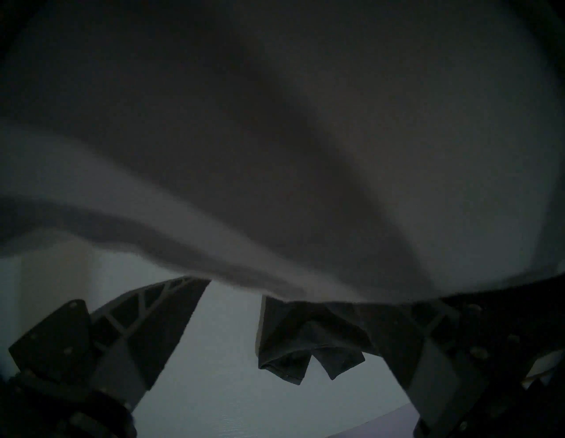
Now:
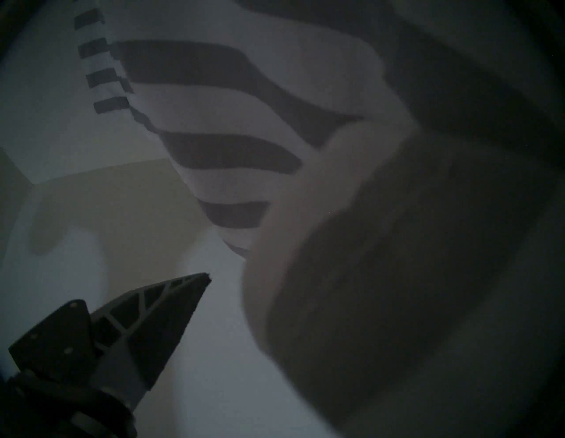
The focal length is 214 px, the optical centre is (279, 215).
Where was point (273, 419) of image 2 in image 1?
[190, 392]
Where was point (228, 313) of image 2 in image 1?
[148, 281]
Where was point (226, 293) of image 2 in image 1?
[148, 261]
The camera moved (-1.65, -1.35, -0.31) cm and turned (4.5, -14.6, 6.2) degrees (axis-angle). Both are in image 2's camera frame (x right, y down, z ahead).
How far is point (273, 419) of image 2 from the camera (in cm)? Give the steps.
Same point in image 1: (190, 392)
Lens distortion: too large to triangulate
Depth ≈ 20.5 cm
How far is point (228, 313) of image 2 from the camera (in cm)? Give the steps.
Same point in image 1: (148, 281)
Lens distortion: too large to triangulate
Depth ≈ 27.2 cm
